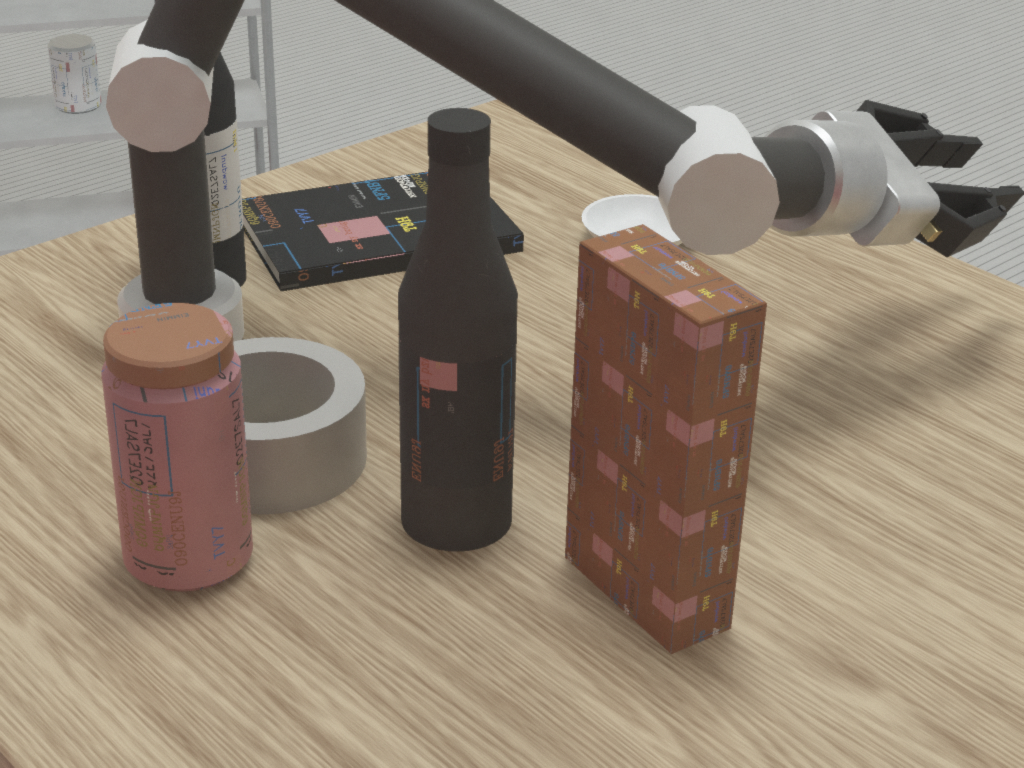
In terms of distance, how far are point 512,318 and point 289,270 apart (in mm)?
327

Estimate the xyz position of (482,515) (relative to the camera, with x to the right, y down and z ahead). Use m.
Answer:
(-0.015, 0.069, 0.914)

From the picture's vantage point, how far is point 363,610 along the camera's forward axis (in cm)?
87.8

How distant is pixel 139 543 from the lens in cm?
87.1

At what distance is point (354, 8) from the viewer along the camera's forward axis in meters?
0.949

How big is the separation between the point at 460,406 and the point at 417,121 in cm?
298.3

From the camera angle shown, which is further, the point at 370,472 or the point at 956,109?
the point at 956,109

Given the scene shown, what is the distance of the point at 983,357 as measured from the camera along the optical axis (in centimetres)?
110.8

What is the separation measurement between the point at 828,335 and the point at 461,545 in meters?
0.332

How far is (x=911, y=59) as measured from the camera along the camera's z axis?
13.723ft

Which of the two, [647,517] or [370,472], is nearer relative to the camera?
[647,517]

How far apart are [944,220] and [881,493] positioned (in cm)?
16.8

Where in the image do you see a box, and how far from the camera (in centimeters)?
[661,432], 80.7 centimeters

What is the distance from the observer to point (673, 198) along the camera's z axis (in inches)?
35.07

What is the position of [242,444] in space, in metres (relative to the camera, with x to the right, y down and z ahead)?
(-0.134, 0.030, 0.868)

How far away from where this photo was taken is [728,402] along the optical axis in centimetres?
79.1

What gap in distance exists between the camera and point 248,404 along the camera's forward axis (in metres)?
1.015

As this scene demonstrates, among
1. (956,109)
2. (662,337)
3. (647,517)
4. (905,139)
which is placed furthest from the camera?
(956,109)

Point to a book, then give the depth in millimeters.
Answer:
(348, 230), 1211 millimeters
